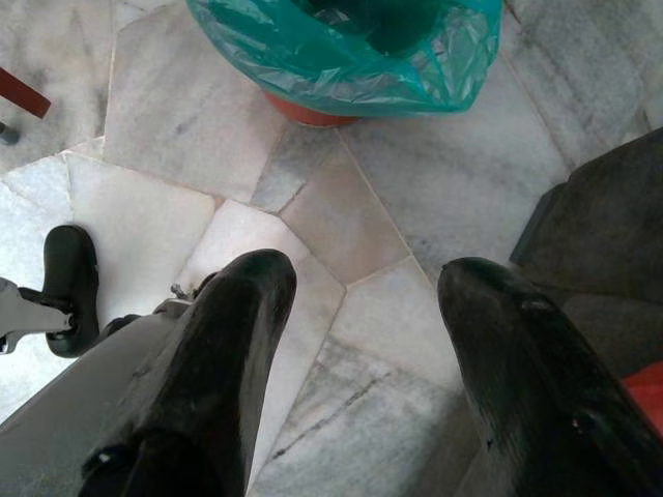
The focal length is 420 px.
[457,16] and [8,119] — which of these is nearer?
[457,16]

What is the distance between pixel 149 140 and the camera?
0.616m

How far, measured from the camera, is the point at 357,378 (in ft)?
2.137

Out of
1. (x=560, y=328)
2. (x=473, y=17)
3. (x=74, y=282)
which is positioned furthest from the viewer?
(x=74, y=282)

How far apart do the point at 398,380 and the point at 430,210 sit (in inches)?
10.77

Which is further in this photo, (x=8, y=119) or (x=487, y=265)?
(x=8, y=119)

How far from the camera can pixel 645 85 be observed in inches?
26.49

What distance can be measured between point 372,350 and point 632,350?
39.7 centimetres

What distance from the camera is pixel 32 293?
527 mm

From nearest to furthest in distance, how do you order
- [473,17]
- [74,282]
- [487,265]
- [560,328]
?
[560,328] < [487,265] < [473,17] < [74,282]

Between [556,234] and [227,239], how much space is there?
1.507ft

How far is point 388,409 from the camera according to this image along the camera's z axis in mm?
655

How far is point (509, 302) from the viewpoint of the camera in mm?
72

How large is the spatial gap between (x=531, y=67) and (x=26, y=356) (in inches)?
35.49

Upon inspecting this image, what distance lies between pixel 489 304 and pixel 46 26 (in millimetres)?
769

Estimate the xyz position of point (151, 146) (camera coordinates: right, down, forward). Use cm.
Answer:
(-26.9, -14.6, 61.7)

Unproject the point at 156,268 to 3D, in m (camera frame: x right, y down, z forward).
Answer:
(-0.263, 0.037, 0.621)

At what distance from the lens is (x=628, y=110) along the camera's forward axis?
0.671m

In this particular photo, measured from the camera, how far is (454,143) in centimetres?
64.9

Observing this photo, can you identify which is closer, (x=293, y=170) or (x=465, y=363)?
(x=465, y=363)

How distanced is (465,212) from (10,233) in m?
0.688

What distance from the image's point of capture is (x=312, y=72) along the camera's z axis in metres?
0.368

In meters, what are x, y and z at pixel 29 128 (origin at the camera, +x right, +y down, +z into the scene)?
(-0.445, -0.170, 0.605)
